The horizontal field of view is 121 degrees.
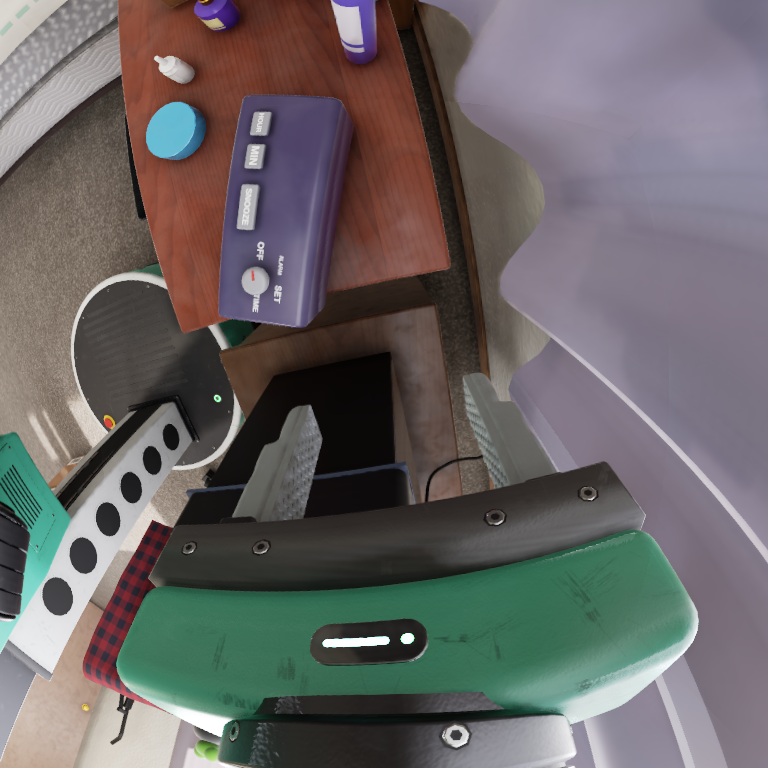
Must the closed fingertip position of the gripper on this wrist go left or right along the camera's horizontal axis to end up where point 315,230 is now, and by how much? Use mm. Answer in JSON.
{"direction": "left", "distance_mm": 60}

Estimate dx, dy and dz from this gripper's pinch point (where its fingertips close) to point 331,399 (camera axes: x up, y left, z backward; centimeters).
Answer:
(-0.8, 7.0, -29.7)

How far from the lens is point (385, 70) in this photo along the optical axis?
284 mm

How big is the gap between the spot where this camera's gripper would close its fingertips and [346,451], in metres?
0.198

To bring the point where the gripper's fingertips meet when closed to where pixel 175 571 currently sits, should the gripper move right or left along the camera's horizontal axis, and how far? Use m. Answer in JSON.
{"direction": "left", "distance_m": 0.051}

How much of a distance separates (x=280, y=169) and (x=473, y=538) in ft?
0.994

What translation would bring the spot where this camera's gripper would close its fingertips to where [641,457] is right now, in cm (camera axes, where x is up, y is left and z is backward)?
(-3.6, -16.5, -2.7)

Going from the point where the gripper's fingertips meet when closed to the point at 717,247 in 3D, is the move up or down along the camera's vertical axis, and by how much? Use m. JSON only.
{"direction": "up", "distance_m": 0.072}

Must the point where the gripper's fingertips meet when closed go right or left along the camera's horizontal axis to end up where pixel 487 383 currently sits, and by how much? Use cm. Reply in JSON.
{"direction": "right", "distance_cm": 4.0}

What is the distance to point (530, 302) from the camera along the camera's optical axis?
0.849 feet

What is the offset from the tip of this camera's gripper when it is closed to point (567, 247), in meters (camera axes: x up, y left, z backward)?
(0.113, -0.134, -0.070)

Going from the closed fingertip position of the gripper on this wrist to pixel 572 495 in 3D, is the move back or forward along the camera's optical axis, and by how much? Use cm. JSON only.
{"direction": "back", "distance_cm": 9.8}

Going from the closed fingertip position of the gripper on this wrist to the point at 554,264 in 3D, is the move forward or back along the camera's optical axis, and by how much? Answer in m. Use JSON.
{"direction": "forward", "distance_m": 0.074}

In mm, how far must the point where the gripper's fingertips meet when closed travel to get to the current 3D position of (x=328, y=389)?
336

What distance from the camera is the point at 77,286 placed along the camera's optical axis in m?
0.941

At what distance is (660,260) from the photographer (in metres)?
0.140

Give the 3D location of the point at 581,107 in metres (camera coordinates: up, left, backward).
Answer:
(0.158, -0.113, -0.143)

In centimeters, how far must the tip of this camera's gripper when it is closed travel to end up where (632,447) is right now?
17.2

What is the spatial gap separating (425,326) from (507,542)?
511 millimetres

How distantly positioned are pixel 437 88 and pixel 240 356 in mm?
781
